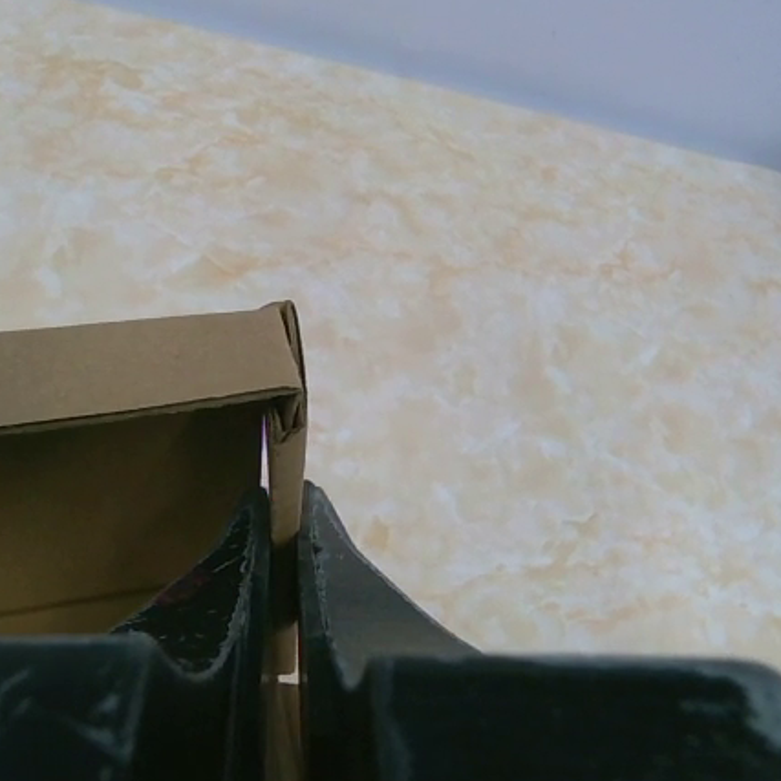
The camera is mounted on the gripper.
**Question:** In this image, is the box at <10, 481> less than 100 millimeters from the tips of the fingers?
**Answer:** yep

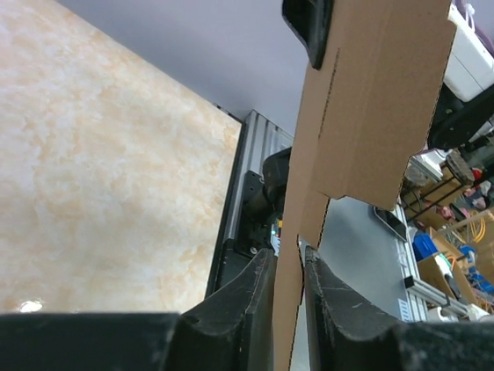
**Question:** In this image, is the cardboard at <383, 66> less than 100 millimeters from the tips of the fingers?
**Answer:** yep

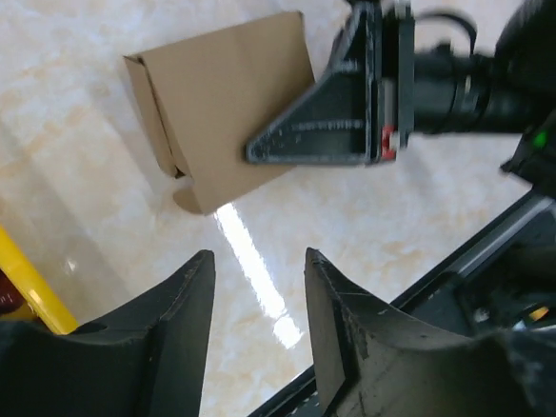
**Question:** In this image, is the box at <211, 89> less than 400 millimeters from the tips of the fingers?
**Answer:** yep

